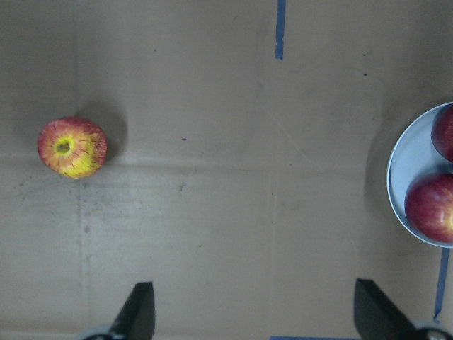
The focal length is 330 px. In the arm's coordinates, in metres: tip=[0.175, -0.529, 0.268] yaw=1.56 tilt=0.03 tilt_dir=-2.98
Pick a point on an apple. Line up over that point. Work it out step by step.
Apple: at (71, 142)
Going straight down, the gripper lands at: (239, 201)
Error right in the picture ≈ -0.182 m
Error up in the picture ≈ 0.079 m
Picture right, in the arm's axes = (cos(yaw), sin(yaw)) = (cos(1.56), sin(1.56)) = (0.011, 1.000)
Picture up, in the arm's axes = (-sin(yaw), cos(yaw)) = (-1.000, 0.011)
Move = error right × picture right + error up × picture up = -0.182 × (0.011, 1.000) + 0.079 × (-1.000, 0.011) = (-0.081, -0.181) m
Target = tip + move = (0.175, -0.529) + (-0.081, -0.181) = (0.094, -0.710) m
Distance to move = √((-0.081)² + (-0.181)²) = 0.198 m
Lined up already (within 0.02 m)? 0.198 ≥ 0.02, so no
